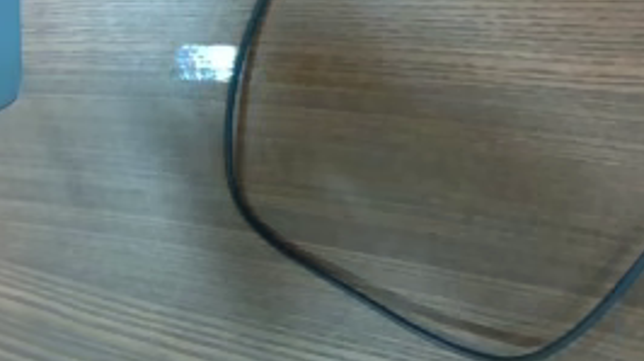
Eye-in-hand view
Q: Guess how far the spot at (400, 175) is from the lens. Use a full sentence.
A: The spot at (400, 175) appears at a camera distance of 14.3 in.
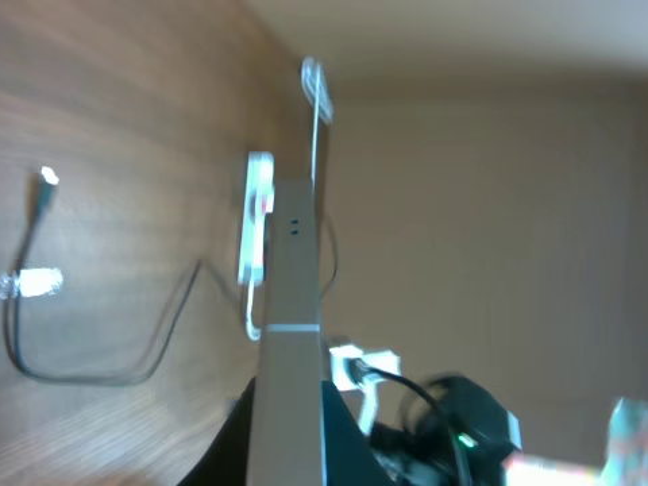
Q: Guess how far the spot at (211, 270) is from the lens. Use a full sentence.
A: The spot at (211, 270) appears at a camera distance of 24.1 in.
